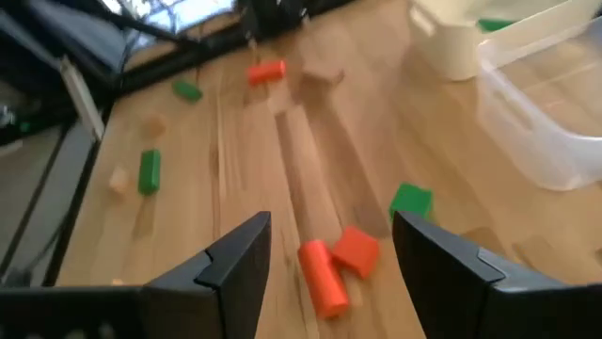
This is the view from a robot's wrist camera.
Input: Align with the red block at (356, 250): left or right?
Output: Right
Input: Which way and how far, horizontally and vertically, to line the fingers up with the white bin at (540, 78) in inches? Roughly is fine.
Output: 10 in right, 1 in up
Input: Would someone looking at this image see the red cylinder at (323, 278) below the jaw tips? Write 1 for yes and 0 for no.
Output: 1
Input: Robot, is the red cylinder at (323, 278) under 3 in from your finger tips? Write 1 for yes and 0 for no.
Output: 0
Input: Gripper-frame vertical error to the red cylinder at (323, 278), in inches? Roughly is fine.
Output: 5 in down
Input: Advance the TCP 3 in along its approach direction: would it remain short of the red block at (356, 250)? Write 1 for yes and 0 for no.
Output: 1
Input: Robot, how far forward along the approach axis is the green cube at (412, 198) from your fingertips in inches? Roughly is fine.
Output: 6 in
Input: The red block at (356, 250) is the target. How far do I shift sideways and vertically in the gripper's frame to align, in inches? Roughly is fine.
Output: 1 in right, 4 in down
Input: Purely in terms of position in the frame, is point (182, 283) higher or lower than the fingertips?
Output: Lower
